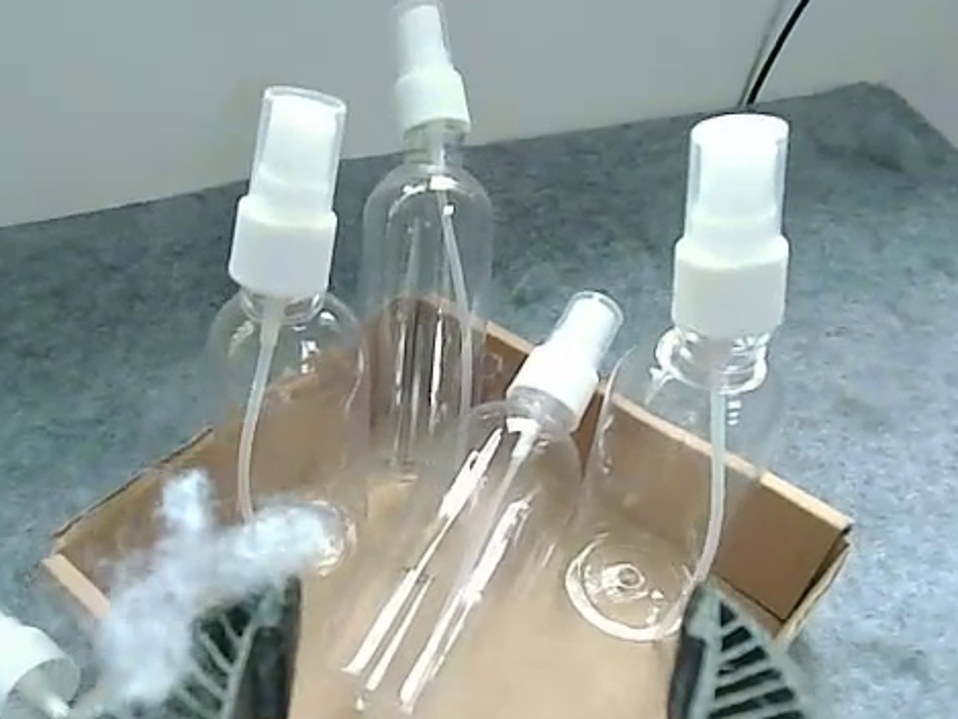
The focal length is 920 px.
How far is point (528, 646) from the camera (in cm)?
26.5
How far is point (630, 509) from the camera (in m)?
0.27
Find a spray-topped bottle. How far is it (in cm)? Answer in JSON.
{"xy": [485, 519], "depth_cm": 28.7}
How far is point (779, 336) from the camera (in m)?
0.36
